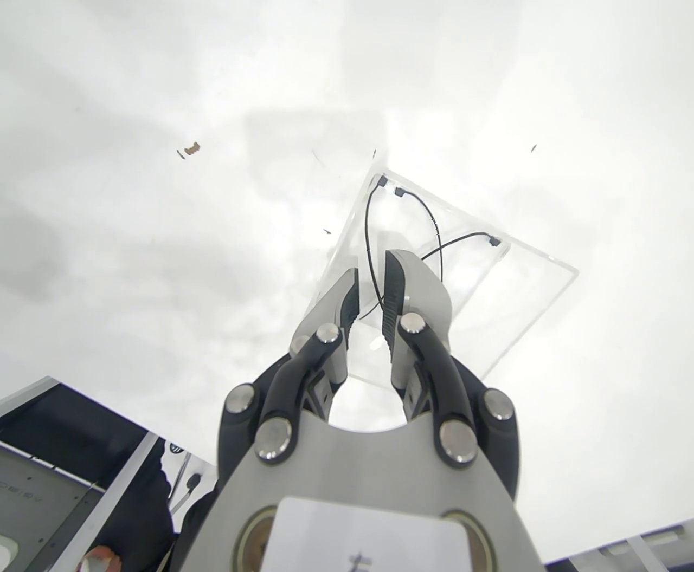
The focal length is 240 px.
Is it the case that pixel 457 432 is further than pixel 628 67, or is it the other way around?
pixel 628 67

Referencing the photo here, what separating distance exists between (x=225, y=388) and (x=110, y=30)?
217mm

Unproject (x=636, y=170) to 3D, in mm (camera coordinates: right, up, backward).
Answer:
(132, 48, -119)

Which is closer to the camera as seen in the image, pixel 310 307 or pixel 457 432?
pixel 457 432

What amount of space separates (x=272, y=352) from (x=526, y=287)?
0.573 feet

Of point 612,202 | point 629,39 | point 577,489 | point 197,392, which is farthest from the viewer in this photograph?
point 577,489

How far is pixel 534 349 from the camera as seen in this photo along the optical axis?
0.164 metres

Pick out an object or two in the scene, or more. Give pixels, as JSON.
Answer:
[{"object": "clear tray", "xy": [521, 313]}]

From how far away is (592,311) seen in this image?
0.495ft

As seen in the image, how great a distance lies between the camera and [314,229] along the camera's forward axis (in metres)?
0.135

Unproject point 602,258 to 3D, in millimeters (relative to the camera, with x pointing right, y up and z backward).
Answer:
(133, 5, -137)

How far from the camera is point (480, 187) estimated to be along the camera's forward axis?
12.4 centimetres

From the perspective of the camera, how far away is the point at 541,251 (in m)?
0.137

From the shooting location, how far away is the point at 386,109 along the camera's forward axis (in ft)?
0.365

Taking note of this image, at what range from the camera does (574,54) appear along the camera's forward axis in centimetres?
10.2

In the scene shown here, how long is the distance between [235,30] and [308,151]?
0.053 meters

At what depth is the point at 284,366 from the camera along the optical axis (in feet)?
0.250

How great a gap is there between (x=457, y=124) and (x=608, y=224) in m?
0.099
